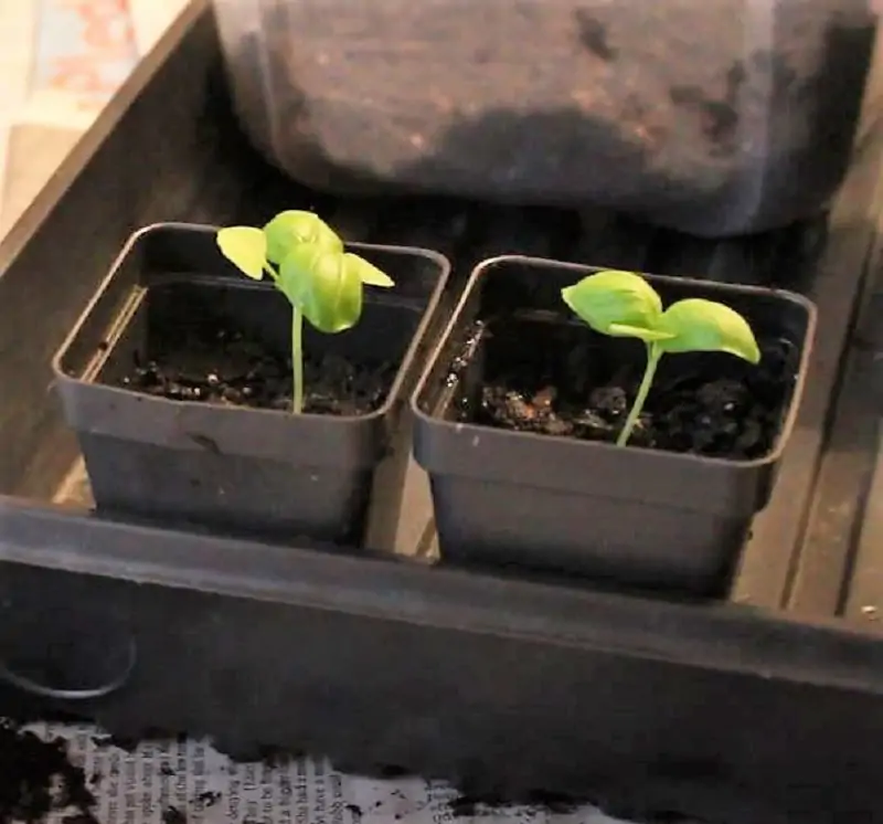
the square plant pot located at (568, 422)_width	2.8 inches
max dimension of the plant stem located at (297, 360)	0.8 inches
